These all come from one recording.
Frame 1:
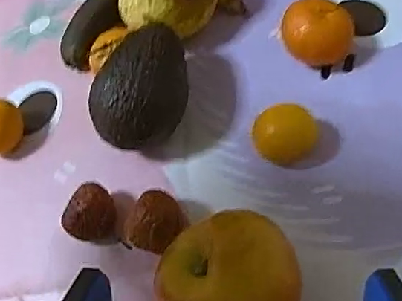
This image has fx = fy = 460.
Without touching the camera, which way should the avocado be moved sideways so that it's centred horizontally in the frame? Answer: right
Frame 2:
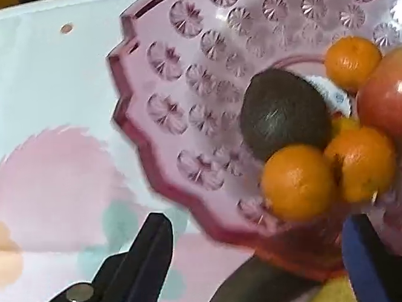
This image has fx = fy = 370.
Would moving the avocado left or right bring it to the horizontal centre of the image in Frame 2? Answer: left
